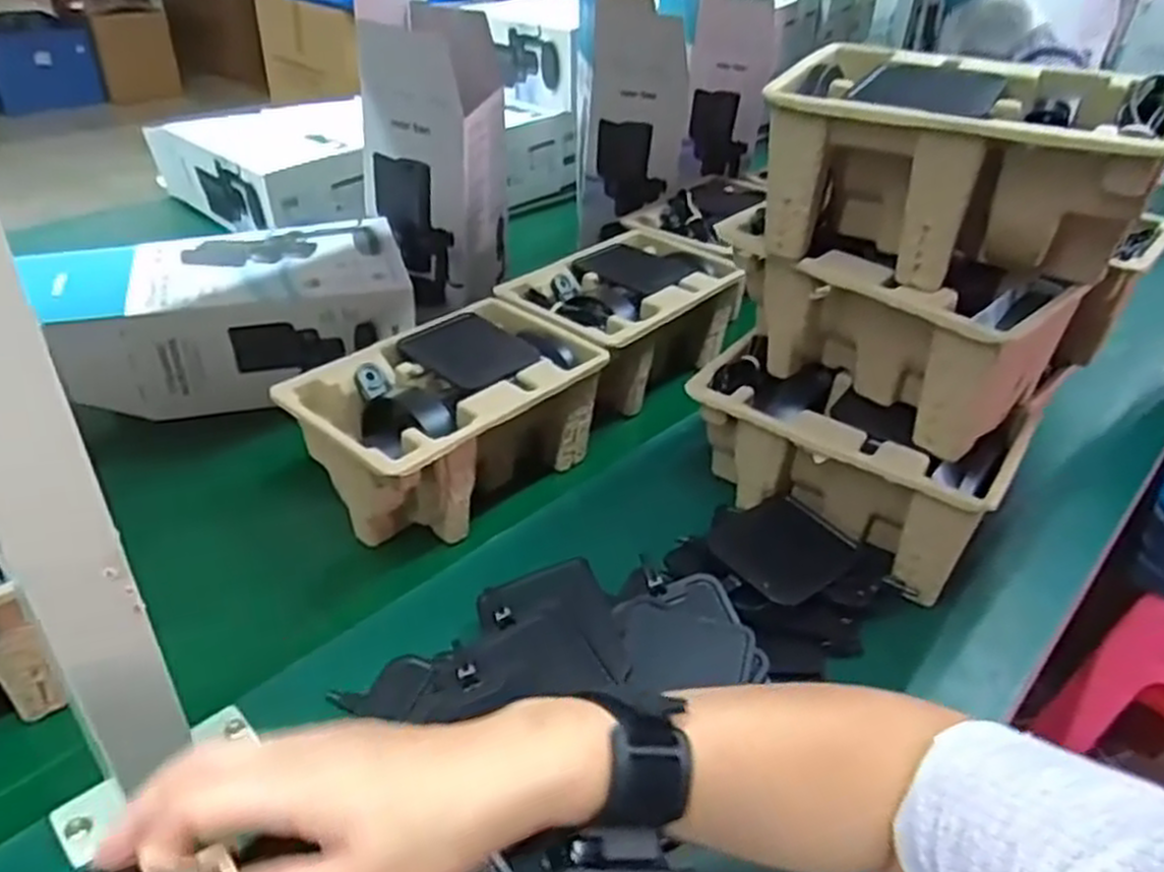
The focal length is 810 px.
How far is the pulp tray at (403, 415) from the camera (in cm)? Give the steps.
Edge pixels: (325, 473), (609, 354)
True size ≈ 24.7 cm
Apparent size = sqrt((609 - 325)^2 + (473 - 354)^2) = 308 px
Depth = focal length * true size / apparent size = 810 * 24.7 / 308 = 65.0 cm
